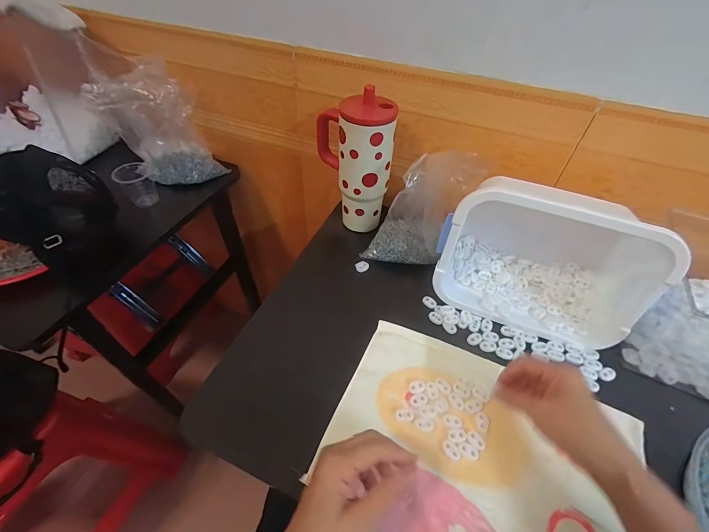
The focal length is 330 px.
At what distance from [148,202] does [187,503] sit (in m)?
0.876

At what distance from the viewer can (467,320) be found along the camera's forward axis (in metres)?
0.484

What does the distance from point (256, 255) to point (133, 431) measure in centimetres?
72.0

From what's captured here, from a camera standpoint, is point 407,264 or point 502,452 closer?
point 502,452

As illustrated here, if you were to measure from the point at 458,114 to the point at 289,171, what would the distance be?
39.3cm

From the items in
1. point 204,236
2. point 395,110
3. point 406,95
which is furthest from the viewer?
point 204,236

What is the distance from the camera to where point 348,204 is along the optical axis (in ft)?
1.911

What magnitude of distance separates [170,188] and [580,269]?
800mm

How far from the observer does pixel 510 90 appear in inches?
18.52

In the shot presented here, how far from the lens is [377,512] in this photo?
0.883 feet

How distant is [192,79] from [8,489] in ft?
2.673

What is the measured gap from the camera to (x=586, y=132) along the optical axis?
456 mm

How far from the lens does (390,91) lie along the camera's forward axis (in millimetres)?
545

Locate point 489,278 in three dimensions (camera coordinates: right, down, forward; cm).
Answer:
(21.7, 2.0, 52.8)

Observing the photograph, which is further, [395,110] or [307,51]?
[307,51]

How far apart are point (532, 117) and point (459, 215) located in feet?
0.655

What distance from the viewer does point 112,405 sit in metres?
1.148

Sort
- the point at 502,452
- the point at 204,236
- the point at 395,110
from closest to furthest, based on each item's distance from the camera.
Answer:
1. the point at 502,452
2. the point at 395,110
3. the point at 204,236

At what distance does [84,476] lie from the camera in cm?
102.1

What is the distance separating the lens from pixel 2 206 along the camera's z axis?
569 millimetres

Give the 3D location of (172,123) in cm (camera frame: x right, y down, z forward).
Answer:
(-33.8, -26.5, 61.2)

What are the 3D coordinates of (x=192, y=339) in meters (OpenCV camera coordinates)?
(-0.597, 0.273, 1.213)

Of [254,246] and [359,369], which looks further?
[254,246]
